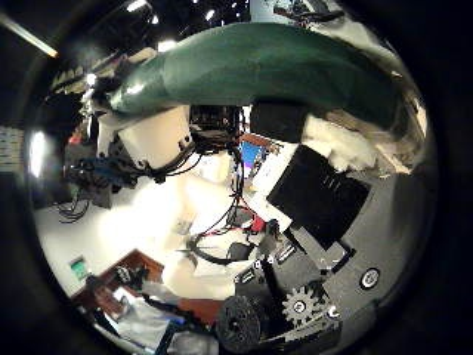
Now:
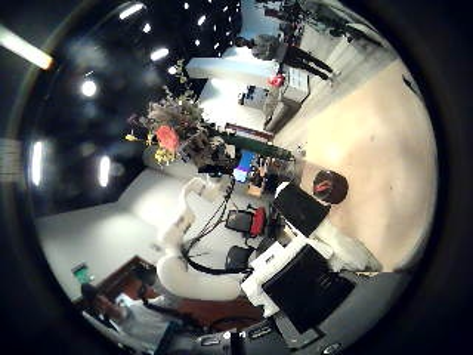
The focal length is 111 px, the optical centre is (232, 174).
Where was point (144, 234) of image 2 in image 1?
[144, 228]
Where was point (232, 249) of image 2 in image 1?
[233, 245]
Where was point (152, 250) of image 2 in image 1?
[153, 244]
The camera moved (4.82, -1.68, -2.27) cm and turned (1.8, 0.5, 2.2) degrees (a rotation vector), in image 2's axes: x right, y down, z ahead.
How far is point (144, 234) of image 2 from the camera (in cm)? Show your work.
Same point in image 1: (144, 228)
Lens distortion: too large to triangulate
Depth by eye ≈ 151.5 cm
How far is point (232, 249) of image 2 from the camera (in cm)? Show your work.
Same point in image 1: (233, 245)
Lens distortion: too large to triangulate
Depth by eye ≈ 146.0 cm
